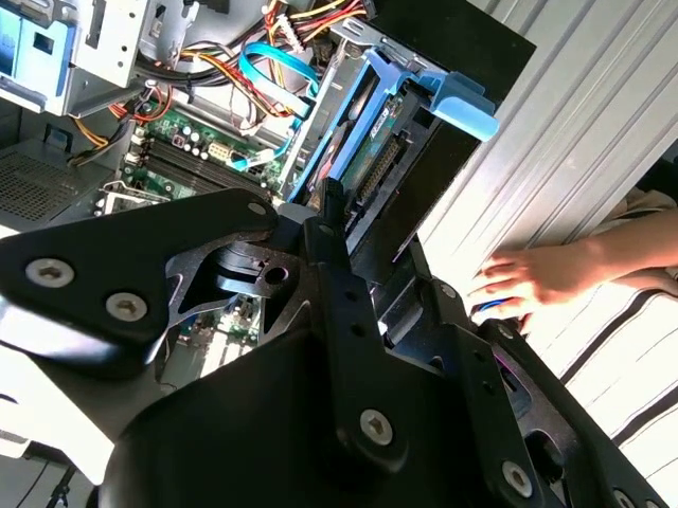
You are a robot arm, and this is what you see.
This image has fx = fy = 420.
does the camera sit more than 5 centimeters from the spot at 260,370
Answer yes or no.
=> yes
The spot at 141,309 and the spot at 599,101: which one is nearer to the camera?
=> the spot at 141,309
What distance is the spot at 207,271 from the camera at? In cm, please.
=> 10.8 centimeters
What's the z-distance of the spot at 653,135 from the camera? In cm, please.
=> 44.8 centimeters
Camera distance of the spot at 646,292? In cm, please.
=> 52.9 centimeters
Camera-to-spot at 631,60 range? In cm, please.
=> 41.5 centimeters
